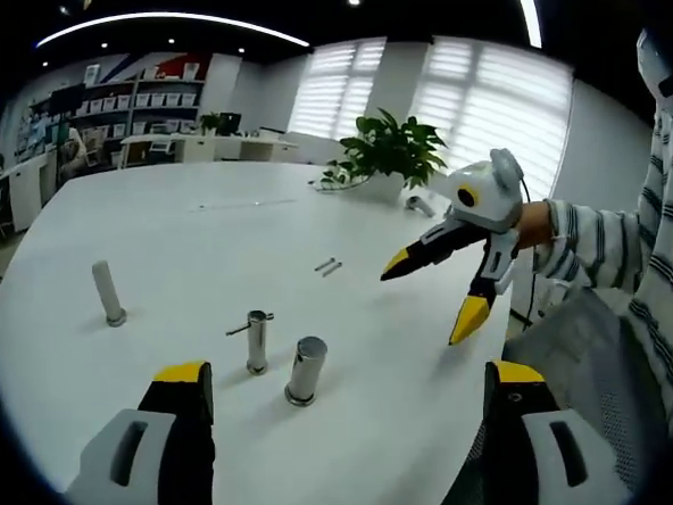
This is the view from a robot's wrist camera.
The camera sees the surface at [350, 257] at a depth of 0.41 meters.
Of the surface at [508, 97] and the surface at [437, 92], the camera is farther from the surface at [437, 92].
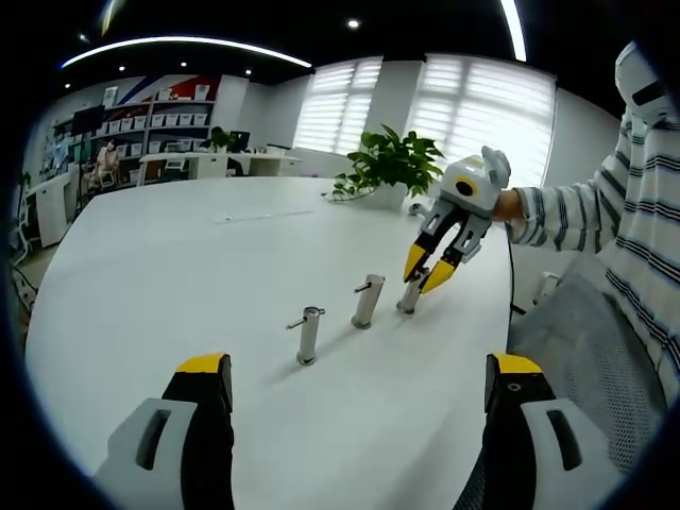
The camera sees the surface at [180, 244] at a depth of 0.31 meters.
Of the surface at [242, 116] and the surface at [349, 94], the camera is farther from the surface at [242, 116].
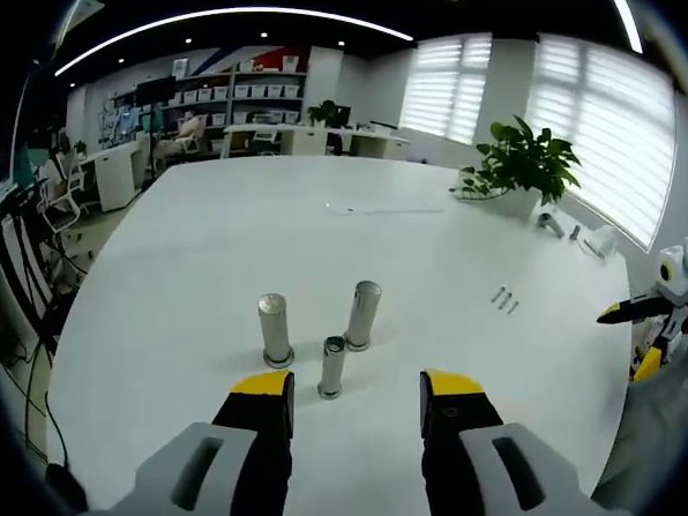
The camera sees the surface at [451, 270] at a depth of 0.34 meters.
Of the surface at [316, 446] and the surface at [360, 136], the camera is farther from the surface at [360, 136].
